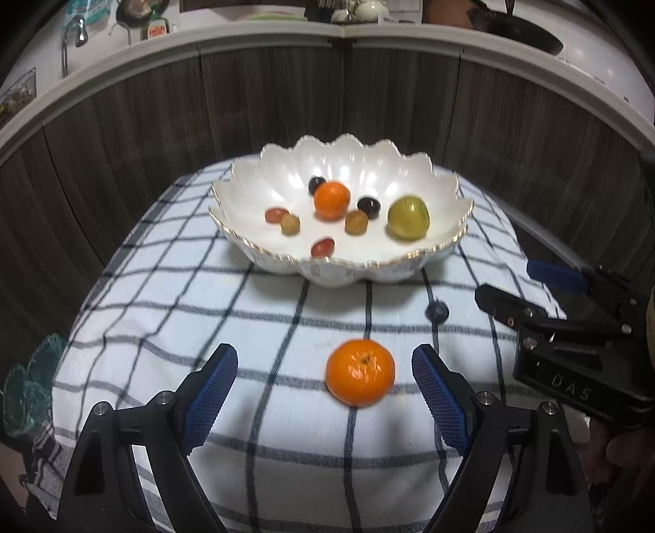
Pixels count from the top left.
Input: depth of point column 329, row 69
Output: 571 mm
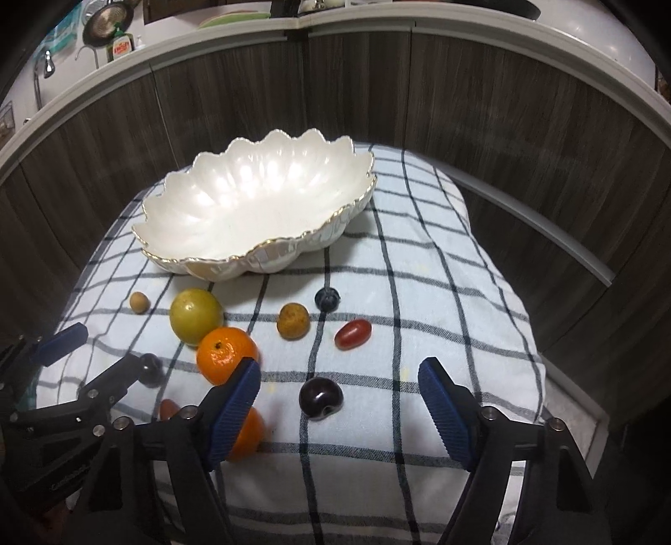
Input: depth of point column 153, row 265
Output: 265 mm
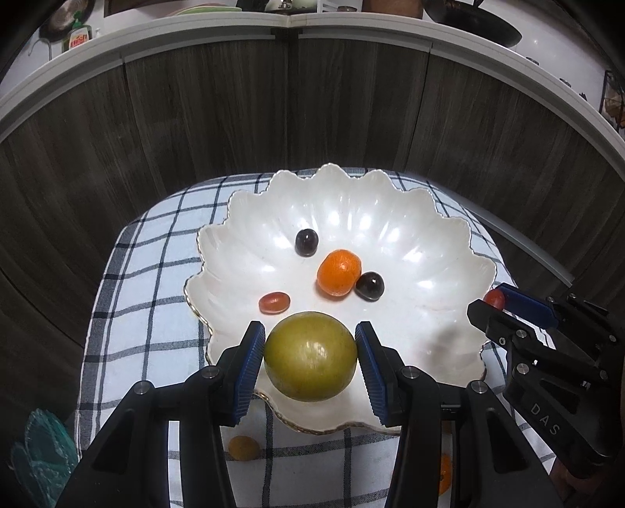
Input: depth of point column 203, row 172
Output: 518 mm
